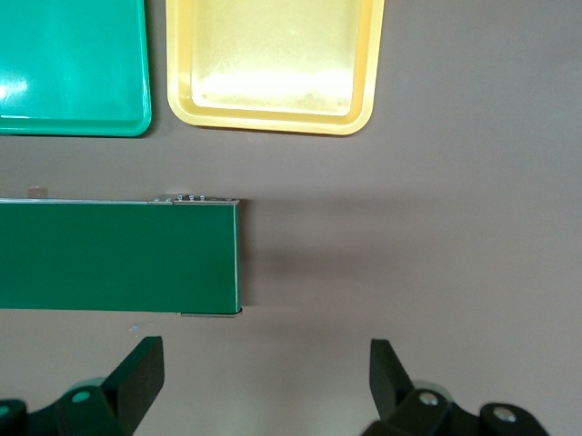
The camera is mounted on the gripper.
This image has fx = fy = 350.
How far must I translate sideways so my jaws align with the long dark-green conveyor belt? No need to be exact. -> Left: 22 cm.
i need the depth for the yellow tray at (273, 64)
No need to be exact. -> 47 cm.
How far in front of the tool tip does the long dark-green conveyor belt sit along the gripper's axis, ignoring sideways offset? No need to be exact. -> 30 cm.
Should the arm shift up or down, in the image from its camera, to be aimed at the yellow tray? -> Up.
